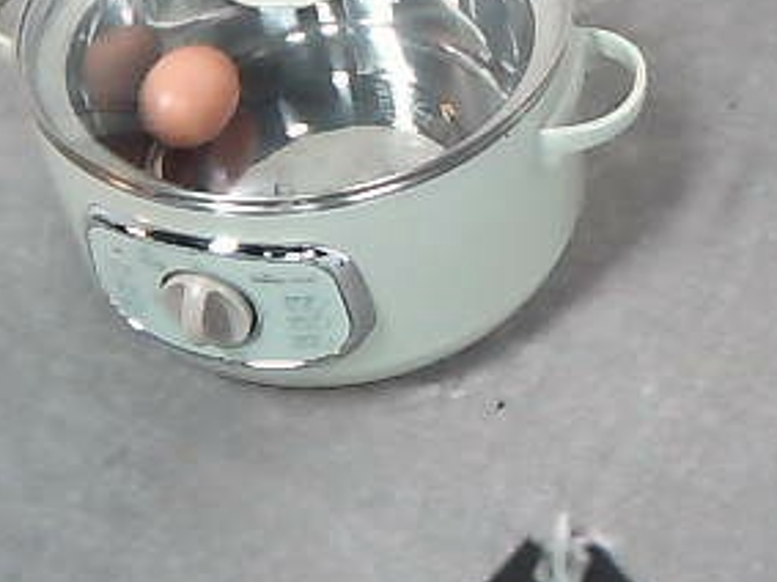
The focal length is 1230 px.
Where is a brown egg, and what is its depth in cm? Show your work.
Position in the image: (193, 83)
Endpoints: (189, 48), (189, 146)
Size in pixels = 146 − 48 = 98 px
Physical size ≈ 4.6 cm
Depth = focal length × physical size / size in pixels = 1230 × 4.6 / 98 = 57.7 cm
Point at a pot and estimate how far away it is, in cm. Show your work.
Position in the image: (319, 196)
Endpoints: (73, 223), (569, 1)
Size in pixels = √((569 − 73)² + (223 − 1)²) = 543 px
Physical size ≈ 22.8 cm
Depth = focal length × physical size / size in pixels = 1230 × 22.8 / 543 = 51.6 cm
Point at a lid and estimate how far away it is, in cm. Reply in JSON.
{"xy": [295, 28], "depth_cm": 60.2}
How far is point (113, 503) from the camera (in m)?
0.543
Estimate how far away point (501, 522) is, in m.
0.536
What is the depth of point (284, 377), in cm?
54.6
